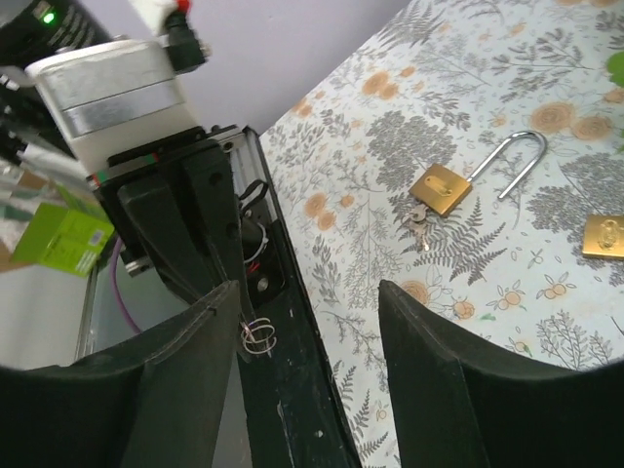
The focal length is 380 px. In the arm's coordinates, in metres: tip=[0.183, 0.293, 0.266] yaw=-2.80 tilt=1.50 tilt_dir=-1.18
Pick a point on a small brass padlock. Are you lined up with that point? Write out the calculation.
Small brass padlock: at (603, 239)
Where the gripper would land if lowered straight down: (490, 400)
Error right in the image ≈ 0.119 m
Error up in the image ≈ 0.105 m
Image right, in the arm's axes = (cos(yaw), sin(yaw)) = (cos(-2.80), sin(-2.80)) = (-0.942, -0.335)
Image up, in the arm's axes = (-sin(yaw), cos(yaw)) = (0.335, -0.942)
Move = error right · image right + error up · image up = 0.119 · (-0.942, -0.335) + 0.105 · (0.335, -0.942) = (-0.077, -0.139) m
Goal = tip + move = (0.183, 0.293) + (-0.077, -0.139) = (0.106, 0.154) m
Distance to move = √((-0.077)² + (-0.139)²) = 0.159 m
Lined up (within 0.02 m)? 0.159 ≥ 0.02, so no
